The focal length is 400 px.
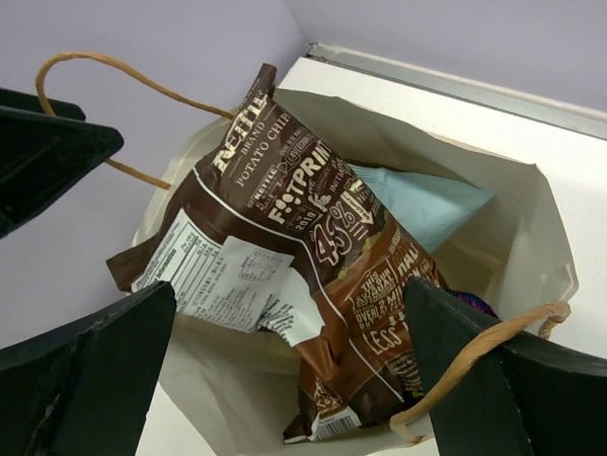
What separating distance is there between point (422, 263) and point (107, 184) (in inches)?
19.53

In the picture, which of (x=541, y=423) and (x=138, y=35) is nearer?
(x=541, y=423)

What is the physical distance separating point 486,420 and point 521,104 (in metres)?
0.527

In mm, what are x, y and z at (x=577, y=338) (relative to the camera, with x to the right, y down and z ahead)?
(273, 111, 394)

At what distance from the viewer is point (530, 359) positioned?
72 mm

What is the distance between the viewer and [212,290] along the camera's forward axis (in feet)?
0.772

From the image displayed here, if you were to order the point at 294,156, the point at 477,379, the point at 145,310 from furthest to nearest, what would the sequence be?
the point at 294,156 > the point at 145,310 > the point at 477,379

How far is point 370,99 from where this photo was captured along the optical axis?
61.6 centimetres

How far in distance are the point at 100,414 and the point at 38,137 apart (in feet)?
0.542

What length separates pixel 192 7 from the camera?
544mm

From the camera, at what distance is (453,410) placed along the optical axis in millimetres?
102

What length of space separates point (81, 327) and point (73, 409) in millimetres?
19

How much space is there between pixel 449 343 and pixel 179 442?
0.533 meters

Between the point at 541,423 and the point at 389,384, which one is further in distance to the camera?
the point at 389,384

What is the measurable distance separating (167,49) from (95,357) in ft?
1.805

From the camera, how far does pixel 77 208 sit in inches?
22.39

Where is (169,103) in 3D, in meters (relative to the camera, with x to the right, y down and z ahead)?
(-0.196, -0.182, 0.588)

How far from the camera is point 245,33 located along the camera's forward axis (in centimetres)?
61.8

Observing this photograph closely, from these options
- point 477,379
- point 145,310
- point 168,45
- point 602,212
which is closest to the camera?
point 477,379

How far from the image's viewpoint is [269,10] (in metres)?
0.624

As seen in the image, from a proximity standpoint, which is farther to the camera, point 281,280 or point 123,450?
point 281,280

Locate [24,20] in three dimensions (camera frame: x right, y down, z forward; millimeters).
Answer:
(-300, -223, 431)

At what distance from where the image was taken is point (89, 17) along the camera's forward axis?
469mm
